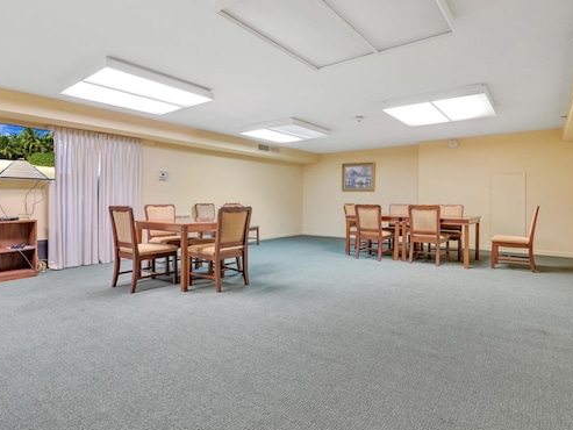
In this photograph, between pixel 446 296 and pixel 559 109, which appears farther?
pixel 559 109

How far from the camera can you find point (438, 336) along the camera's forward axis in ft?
8.39

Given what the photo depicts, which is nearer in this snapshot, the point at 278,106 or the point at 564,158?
the point at 278,106

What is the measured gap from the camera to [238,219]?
13.3ft

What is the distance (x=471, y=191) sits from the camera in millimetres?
7376

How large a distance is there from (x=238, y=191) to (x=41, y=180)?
4.24 metres

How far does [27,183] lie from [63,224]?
0.80 m

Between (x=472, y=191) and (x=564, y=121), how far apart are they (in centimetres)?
213

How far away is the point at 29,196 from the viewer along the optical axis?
17.1ft

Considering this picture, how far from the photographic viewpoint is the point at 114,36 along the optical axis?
117 inches

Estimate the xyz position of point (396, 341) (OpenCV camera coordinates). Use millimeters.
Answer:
(829, 936, 2485)

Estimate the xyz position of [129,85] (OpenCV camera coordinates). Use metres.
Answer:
(-1.85, -1.54, 3.96)

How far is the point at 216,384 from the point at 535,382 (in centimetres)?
182

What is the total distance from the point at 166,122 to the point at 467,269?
18.9 feet

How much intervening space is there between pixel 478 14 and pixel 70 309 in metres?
4.31

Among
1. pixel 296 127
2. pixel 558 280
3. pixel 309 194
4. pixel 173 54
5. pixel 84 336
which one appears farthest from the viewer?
pixel 309 194

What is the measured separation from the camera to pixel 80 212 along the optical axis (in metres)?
5.56

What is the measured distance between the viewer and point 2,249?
4531 mm

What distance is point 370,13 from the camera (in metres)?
2.41

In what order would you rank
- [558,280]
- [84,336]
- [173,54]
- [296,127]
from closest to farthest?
[84,336]
[173,54]
[558,280]
[296,127]

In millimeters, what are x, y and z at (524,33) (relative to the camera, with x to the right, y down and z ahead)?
(2008, -1534, 2676)

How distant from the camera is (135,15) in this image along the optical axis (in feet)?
8.62

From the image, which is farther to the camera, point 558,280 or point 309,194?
point 309,194
